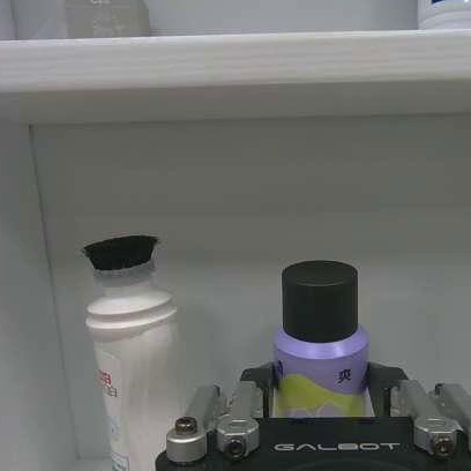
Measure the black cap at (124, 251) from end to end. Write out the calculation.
True size ~ 2.8 cm
Opposite edges: (89, 258), (154, 247)
Apparent size = sqrt((154 - 89)**2 + (258 - 247)**2) = 66 px
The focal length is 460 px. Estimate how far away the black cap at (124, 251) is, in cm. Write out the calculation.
Distance = focal length * true size / apparent size = 460 * 2.8 / 66 = 19.5 cm
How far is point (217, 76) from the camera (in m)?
0.171
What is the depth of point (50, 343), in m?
0.261
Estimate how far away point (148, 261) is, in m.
0.205
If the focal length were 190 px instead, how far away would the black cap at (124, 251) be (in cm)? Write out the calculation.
Distance = focal length * true size / apparent size = 190 * 2.8 / 66 = 8.1 cm
